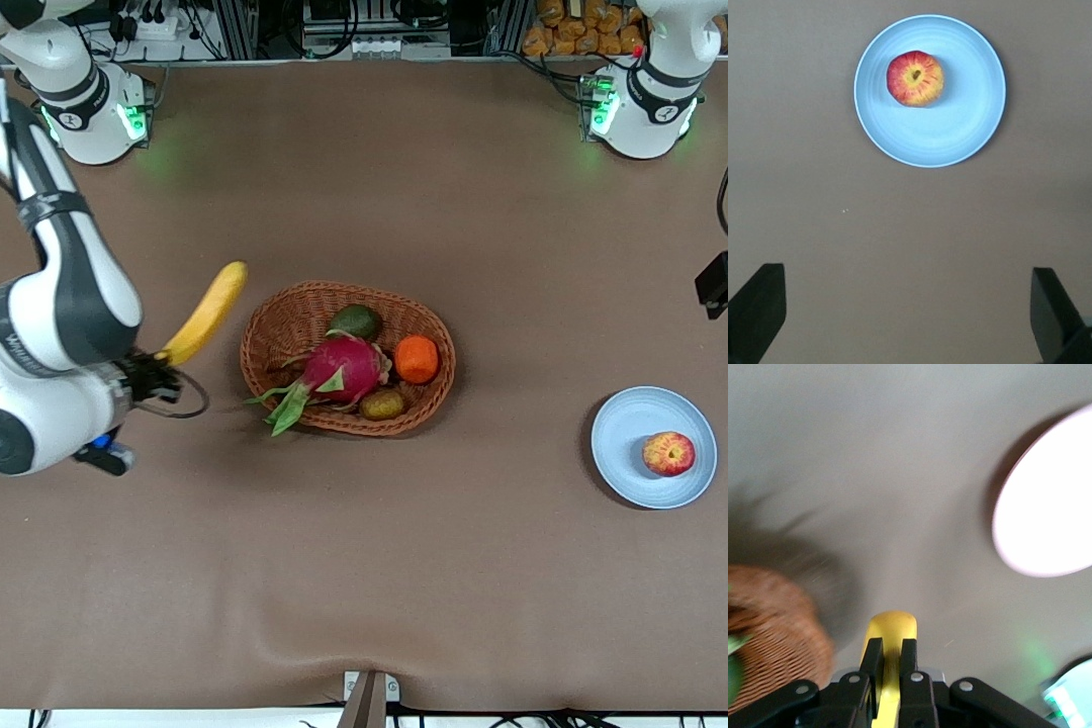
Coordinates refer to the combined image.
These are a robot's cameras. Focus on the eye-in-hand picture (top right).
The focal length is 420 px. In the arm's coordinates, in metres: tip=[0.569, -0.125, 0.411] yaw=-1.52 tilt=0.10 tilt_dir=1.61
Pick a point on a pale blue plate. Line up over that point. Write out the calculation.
Pale blue plate: at (958, 129)
Going straight down, the gripper lands at: (958, 155)
Gap right in the image ≈ -0.001 m
Gap up in the image ≈ 0.032 m
Image right, in the arm's axes = (cos(yaw), sin(yaw)) = (cos(-1.52), sin(-1.52)) = (0.051, -0.999)
Image up, in the arm's axes = (-sin(yaw), cos(yaw)) = (0.999, 0.051)
Move = gap right × image right + gap up × image up = -0.001 × (0.051, -0.999) + 0.032 × (0.999, 0.051) = (0.032, 0.003) m
Goal = tip + move = (0.569, -0.125) + (0.032, 0.003) = (0.601, -0.122) m
Length of the move = √(0.032² + 0.003²) = 0.032 m
Lined up to begin with (within 0.02 m)? 0.032 ≥ 0.02, so no
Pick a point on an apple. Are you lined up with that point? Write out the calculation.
Apple: at (914, 79)
Going straight down, the gripper lands at: (958, 155)
Gap right in the image ≈ -0.050 m
Gap up in the image ≈ 0.099 m
Image right, in the arm's axes = (cos(yaw), sin(yaw)) = (cos(-1.52), sin(-1.52)) = (0.051, -0.999)
Image up, in the arm's axes = (-sin(yaw), cos(yaw)) = (0.999, 0.051)
Move = gap right × image right + gap up × image up = -0.050 × (0.051, -0.999) + 0.099 × (0.999, 0.051) = (0.096, 0.055) m
Goal = tip + move = (0.569, -0.125) + (0.096, 0.055) = (0.665, -0.070) m
Length of the move = √(0.096² + 0.055²) = 0.111 m
Lined up (within 0.02 m)? 0.111 ≥ 0.02, so no
